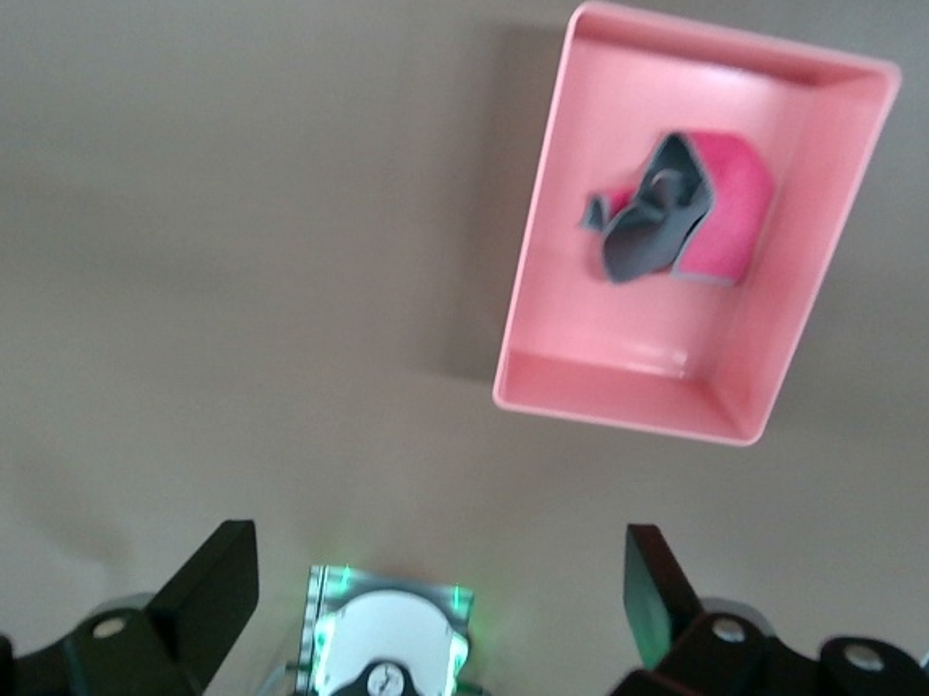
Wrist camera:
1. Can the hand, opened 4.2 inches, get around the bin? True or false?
false
